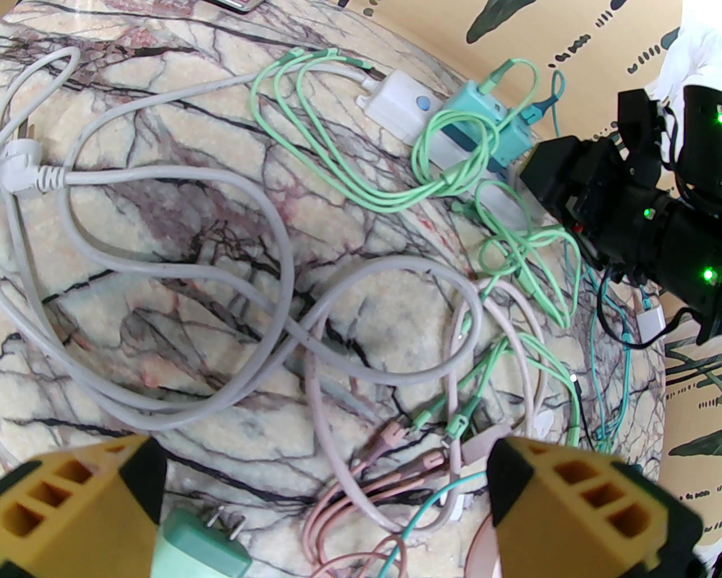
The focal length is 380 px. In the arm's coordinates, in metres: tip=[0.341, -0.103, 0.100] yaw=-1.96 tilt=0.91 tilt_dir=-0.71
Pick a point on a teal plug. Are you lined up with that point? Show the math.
Teal plug: at (192, 548)
Where the gripper would land if lowered straight down: (237, 435)
Error right in the image ~ -0.027 m
Error up in the image ~ -0.054 m
Image right, in the arm's axes = (cos(yaw), sin(yaw)) = (cos(-1.96), sin(-1.96)) = (-0.379, -0.925)
Image up, in the arm's axes = (-sin(yaw), cos(yaw)) = (0.925, -0.379)
Move = error right * image right + error up * image up = -0.027 * (-0.379, -0.925) + (-0.054) * (0.925, -0.379) = (-0.040, 0.045) m
Target = tip + move = (0.341, -0.103) + (-0.040, 0.045) = (0.301, -0.058) m
Distance to move = sqrt((-0.040)**2 + 0.045**2) = 0.060 m
Lined up (within 0.02 m)? 0.060 >= 0.02, so no
